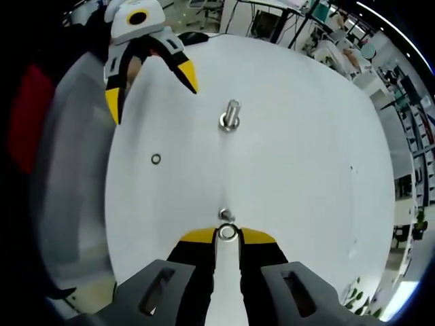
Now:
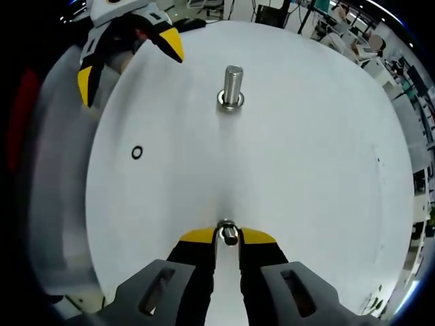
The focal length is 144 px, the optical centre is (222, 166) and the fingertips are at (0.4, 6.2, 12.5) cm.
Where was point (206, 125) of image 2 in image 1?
[211, 140]
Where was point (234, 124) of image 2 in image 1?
[232, 141]
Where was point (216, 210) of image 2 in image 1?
[216, 212]
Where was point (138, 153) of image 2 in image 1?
[157, 159]
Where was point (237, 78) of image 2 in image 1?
[236, 110]
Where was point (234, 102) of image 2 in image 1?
[232, 124]
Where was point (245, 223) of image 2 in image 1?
[243, 223]
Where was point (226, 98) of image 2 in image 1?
[226, 120]
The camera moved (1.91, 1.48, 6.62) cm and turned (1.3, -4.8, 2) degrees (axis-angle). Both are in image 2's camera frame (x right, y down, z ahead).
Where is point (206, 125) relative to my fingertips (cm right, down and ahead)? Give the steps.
In image 1: (211, 140)
Lens distortion: small
Corrected for the turn = (211, 140) rotated by (-1.3, 4.8, -2) degrees = (222, 144)
Parallax in y = 144 - 125 = 19 px
Pixels from centre = 144 - 166 = -22 px
Depth = (focal length * move down - pixels from centre * move ahead) / parallax = (144 * 1.48 - (-22) * 6.62) / 19 = (213.12 - (-145.64)) / 19 = 358.76 / 19 = 18.9 cm
Right of the camera = (x - centre x) * depth / focal length = (206 - 222) * 18.9 / 144 = -2.1 cm
Down from the camera = (y - centre y) * depth / focal length = (125 - 166) * 18.9 / 144 = -5.4 cm
From the fingertips = (right, down, depth) - fingertips = (-2.1, -5.4, 18.9) - (0.4, 6.2, 12.5) = (-2.5, -11.6, 6.4) cm
Would the fingertips close on that exact spot? no
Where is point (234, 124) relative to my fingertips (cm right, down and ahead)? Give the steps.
In image 1: (232, 141)
Lens distortion: small
Corrected for the turn = (232, 141) rotated by (-1.3, 4.8, -2) degrees = (243, 144)
Parallax in y = 144 - 124 = 20 px
Pixels from centre = 144 - 166 = -22 px
Depth = (focal length * move down - pixels from centre * move ahead) / parallax = (144 * 1.48 - (-22) * 6.62) / 20 = (213.12 - (-145.64)) / 20 = 358.76 / 20 = 17.9 cm
Right of the camera = (x - centre x) * depth / focal length = (234 - 222) * 17.9 / 144 = 1.5 cm
Down from the camera = (y - centre y) * depth / focal length = (124 - 166) * 17.9 / 144 = -5.2 cm
From the fingertips = (right, down, depth) - fingertips = (1.5, -5.2, 17.9) - (0.4, 6.2, 12.5) = (1.1, -11.4, 5.4) cm
Would the fingertips close on that exact spot? no
